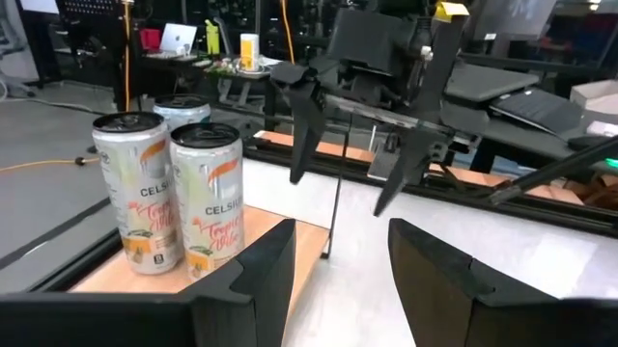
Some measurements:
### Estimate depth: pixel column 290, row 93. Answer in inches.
10.5in

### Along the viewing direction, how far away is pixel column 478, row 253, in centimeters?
45.6cm

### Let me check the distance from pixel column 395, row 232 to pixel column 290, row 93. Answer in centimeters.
19.6cm

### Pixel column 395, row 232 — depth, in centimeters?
9.7cm

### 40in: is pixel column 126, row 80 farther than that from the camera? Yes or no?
yes

